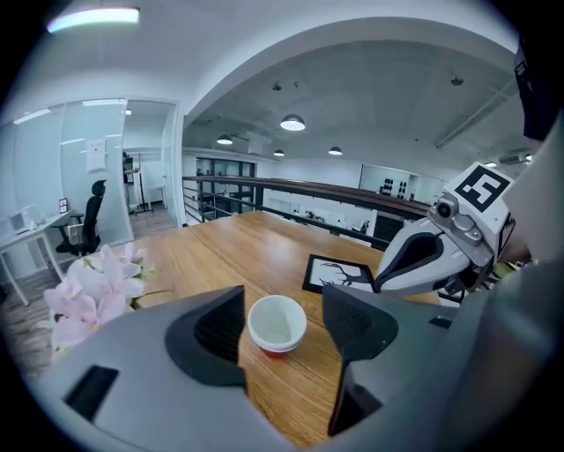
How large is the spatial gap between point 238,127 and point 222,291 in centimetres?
583.4

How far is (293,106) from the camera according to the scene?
3108mm

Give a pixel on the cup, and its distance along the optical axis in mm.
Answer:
[278,324], 162 mm

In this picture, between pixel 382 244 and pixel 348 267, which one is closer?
pixel 348 267

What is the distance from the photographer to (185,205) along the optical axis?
8.606ft

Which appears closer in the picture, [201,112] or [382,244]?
[382,244]

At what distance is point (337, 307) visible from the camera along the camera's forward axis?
7.0 cm

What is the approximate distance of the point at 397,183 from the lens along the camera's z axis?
451.7 centimetres

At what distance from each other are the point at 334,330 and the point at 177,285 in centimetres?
36.8

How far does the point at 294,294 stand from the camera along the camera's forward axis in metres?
0.301

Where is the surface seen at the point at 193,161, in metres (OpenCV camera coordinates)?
(-3.334, -2.345, 4.187)

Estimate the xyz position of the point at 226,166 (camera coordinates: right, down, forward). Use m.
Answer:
(-2.465, -2.507, 5.327)

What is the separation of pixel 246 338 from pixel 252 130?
19.825ft

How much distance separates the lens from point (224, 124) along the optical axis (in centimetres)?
398.2

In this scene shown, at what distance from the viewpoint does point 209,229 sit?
1.942 ft

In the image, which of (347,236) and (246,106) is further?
(246,106)

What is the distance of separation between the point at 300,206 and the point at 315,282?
5.414 meters

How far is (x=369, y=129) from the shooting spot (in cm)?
373.1
